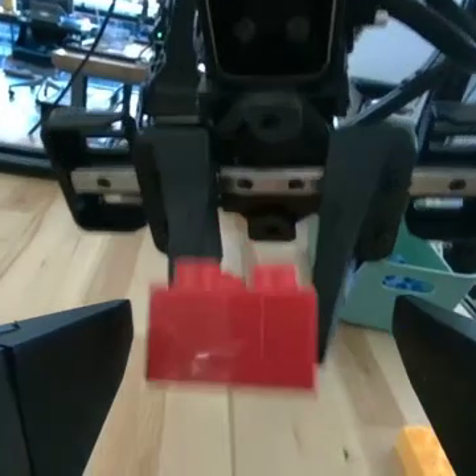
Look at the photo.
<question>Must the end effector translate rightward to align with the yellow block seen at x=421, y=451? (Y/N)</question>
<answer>Y</answer>
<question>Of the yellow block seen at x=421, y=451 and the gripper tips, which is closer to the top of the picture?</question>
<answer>the gripper tips</answer>
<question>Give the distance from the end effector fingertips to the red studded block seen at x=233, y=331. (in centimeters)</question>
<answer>about 2.8 centimeters</answer>
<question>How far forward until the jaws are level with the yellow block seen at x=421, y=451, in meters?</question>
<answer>about 0.112 meters</answer>
